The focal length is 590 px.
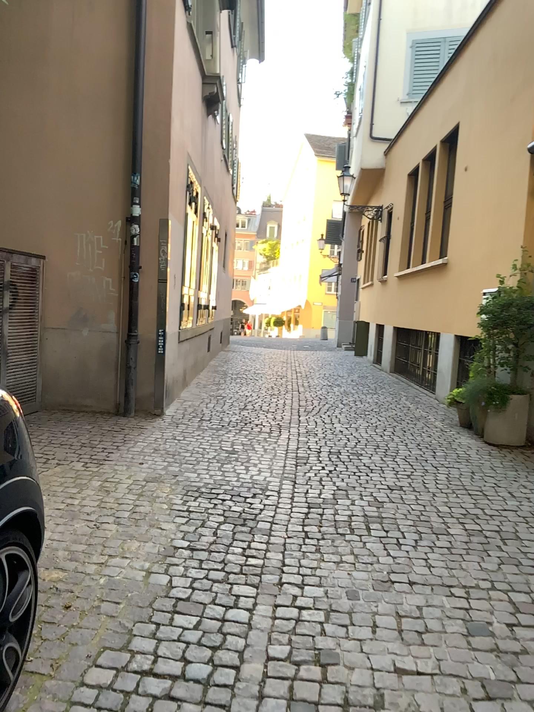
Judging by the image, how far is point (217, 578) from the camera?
2.75 metres

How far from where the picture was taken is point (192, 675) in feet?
6.68

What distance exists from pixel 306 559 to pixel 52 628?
1.28 meters

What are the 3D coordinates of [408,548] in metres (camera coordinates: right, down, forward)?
(0.78, 1.09, 3.22)

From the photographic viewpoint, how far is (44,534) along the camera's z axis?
10.1 feet

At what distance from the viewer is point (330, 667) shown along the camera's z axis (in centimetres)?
212

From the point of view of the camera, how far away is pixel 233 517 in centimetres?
356

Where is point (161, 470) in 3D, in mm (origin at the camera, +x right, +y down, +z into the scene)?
(-786, 915, 4445)

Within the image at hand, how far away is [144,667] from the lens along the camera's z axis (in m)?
2.07

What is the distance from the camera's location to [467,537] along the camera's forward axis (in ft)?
11.2

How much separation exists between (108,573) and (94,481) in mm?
1371

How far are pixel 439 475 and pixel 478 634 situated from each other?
7.60 feet

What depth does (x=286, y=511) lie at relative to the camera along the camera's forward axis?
3.72 meters

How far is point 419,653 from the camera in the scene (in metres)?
2.22

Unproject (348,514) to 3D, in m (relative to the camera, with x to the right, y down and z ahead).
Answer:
(0.51, 1.04, 3.70)
